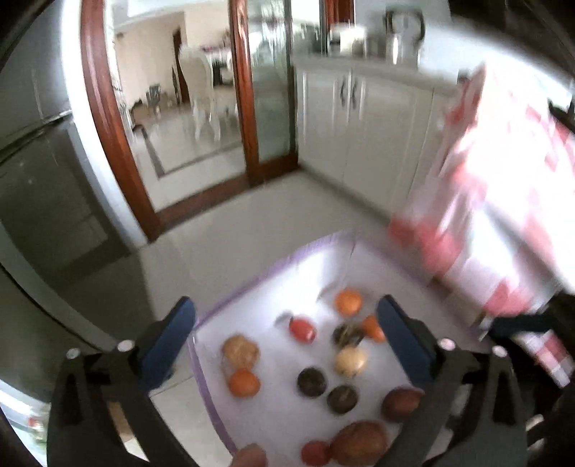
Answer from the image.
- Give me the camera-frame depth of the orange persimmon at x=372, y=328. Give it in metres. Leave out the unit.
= 0.266
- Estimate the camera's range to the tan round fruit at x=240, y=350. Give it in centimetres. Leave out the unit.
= 24.0
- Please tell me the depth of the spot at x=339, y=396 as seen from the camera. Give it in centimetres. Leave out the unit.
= 21.1
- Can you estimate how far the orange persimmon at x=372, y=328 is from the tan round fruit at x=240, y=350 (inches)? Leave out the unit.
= 6.9
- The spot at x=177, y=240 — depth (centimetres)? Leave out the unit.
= 110.2
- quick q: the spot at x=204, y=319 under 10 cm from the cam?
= No.
